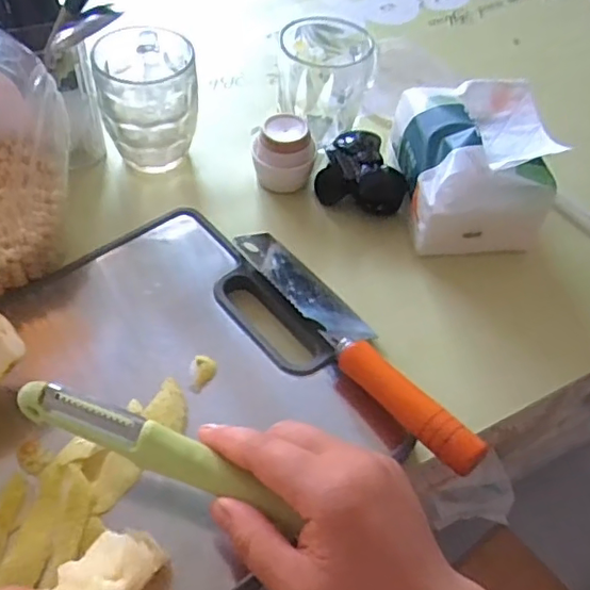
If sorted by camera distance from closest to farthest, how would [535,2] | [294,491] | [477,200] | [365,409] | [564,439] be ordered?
[294,491] → [365,409] → [477,200] → [535,2] → [564,439]

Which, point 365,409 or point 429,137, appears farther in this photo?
point 429,137

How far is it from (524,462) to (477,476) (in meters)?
0.280

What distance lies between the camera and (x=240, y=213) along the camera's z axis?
0.491 m

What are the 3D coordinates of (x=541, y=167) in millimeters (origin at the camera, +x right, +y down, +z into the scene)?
(179, -93, 453)

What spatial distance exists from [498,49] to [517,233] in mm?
311

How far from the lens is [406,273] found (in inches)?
18.09

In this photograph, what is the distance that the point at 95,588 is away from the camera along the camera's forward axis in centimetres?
26.0

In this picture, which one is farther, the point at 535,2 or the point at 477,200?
the point at 535,2

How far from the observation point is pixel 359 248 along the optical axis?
0.473 m

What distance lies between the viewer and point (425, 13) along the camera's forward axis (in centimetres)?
70.1

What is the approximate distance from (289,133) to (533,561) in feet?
1.501

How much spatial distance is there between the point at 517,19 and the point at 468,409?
501 millimetres

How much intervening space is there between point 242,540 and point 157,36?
40.6 cm

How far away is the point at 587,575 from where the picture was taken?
0.895 meters

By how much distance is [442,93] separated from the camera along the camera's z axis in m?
0.494

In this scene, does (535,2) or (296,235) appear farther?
(535,2)

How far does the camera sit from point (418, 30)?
0.681 m

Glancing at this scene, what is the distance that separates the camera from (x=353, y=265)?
45.7 centimetres

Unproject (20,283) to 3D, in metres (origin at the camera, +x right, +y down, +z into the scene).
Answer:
(-0.187, -0.008, 0.413)

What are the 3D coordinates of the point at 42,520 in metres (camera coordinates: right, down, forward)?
(-0.131, 0.117, 0.315)

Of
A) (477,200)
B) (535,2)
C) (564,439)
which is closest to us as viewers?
(477,200)

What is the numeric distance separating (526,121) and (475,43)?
0.256 meters
